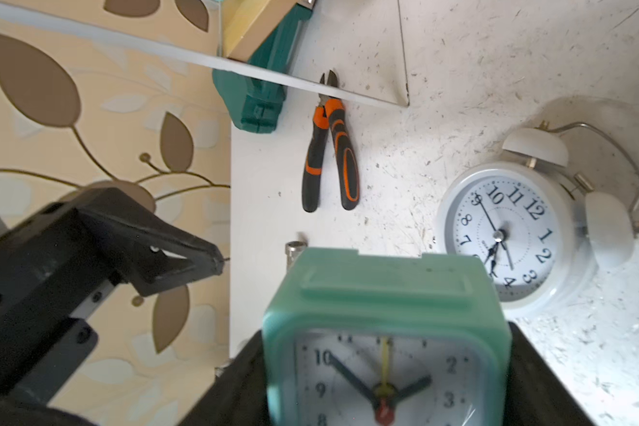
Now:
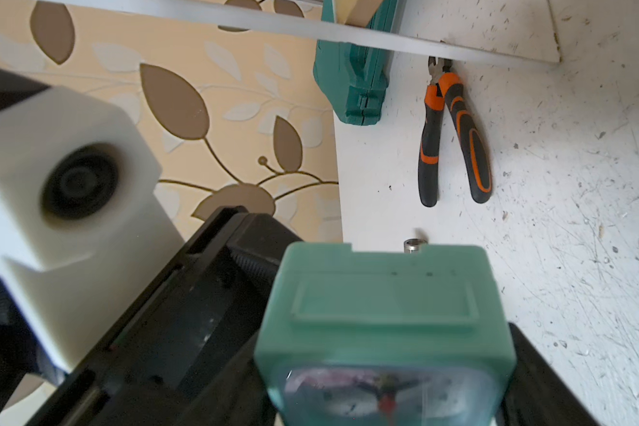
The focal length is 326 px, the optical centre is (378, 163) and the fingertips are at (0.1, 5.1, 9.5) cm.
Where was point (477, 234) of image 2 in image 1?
[345, 236]
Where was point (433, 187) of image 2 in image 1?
[314, 195]
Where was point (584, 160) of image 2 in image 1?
[417, 181]
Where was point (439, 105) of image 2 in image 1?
[324, 124]
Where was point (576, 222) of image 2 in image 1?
[410, 227]
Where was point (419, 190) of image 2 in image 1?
[302, 197]
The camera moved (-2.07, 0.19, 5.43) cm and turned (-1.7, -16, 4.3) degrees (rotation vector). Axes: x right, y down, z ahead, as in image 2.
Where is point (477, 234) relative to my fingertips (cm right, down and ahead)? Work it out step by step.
Match in image 1: (345, 236)
Lens distortion: small
Corrected for the turn = (345, 236) rotated by (1.7, 16, -4.3) degrees = (442, 226)
Shift in x = 442 - 477 = -35 px
Pixels from centre = 442 - 378 = 64 px
Depth = (focal length * move right - pixels from centre * move ahead) / shift = (326 * (-2.07) - 64 * 5.43) / (-35) = (-674.82 - 347.52) / (-35) = -1022.34 / (-35) = 29.2 cm
Right of the camera ~ 8.8 cm
Down from the camera ~ 5.9 cm
From the fingertips = (right, down, depth) - fingertips = (8.8, 5.9, 29.2) - (0.1, 5.1, 9.5) = (8.7, 0.8, 19.7) cm
Would the fingertips close on that exact spot? no
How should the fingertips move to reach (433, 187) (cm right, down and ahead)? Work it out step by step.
Match in image 1: (314, 195)
Lens distortion: small
Corrected for the turn = (314, 195) rotated by (1.7, 16, -4.3) degrees = (408, 186)
Shift in x = 408 - 433 = -25 px
Pixels from centre = 408 - 378 = 30 px
Depth = (focal length * move right - pixels from centre * move ahead) / shift = (326 * (-2.07) - 30 * 5.43) / (-25) = (-674.82 - 162.9) / (-25) = -837.72 / (-25) = 33.5 cm
Right of the camera ~ 5.6 cm
Down from the camera ~ 2.3 cm
From the fingertips = (right, down, depth) - fingertips = (5.6, 2.3, 33.5) - (0.1, 5.1, 9.5) = (5.5, -2.8, 24.0) cm
Would the fingertips close on that exact spot? no
